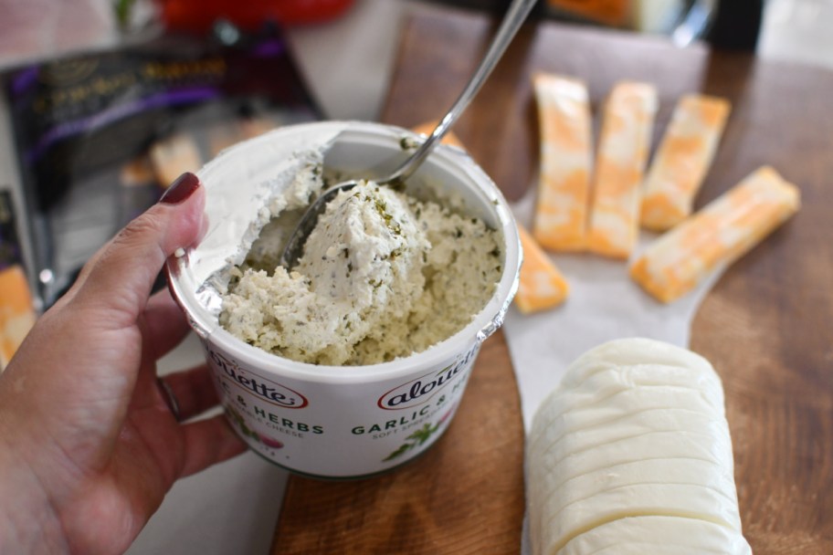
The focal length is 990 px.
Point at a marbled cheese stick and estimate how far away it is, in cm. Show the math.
Pixel: (564, 162)
Endpoints: (562, 77), (564, 250)
Size in pixels = √((564 - 562)² + (250 - 77)²) = 173 px
Real size ≈ 7.6 cm
Depth = focal length × real size / size in pixels = 990 × 7.6 / 173 = 43.5 cm
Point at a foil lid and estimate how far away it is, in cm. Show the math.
Pixel: (340, 157)
Endpoints: (170, 261), (499, 193)
Size in pixels = √((499 - 170)² + (261 - 193)²) = 336 px
Real size ≈ 10.7 cm
Depth = focal length × real size / size in pixels = 990 × 10.7 / 336 = 31.5 cm
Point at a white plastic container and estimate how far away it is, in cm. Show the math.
Pixel: (316, 392)
Endpoints: (313, 124), (352, 475)
Size in pixels = √((352 - 313)² + (475 - 124)²) = 353 px
Real size ≈ 10.8 cm
Depth = focal length × real size / size in pixels = 990 × 10.8 / 353 = 30.3 cm
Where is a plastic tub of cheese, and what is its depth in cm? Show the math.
Pixel: (346, 294)
Endpoints: (308, 475), (379, 124)
Size in pixels = √((379 - 308)² + (475 - 124)²) = 358 px
Real size ≈ 10.9 cm
Depth = focal length × real size / size in pixels = 990 × 10.9 / 358 = 30.1 cm
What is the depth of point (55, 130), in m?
0.451
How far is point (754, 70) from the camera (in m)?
0.496
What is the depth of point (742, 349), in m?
0.386
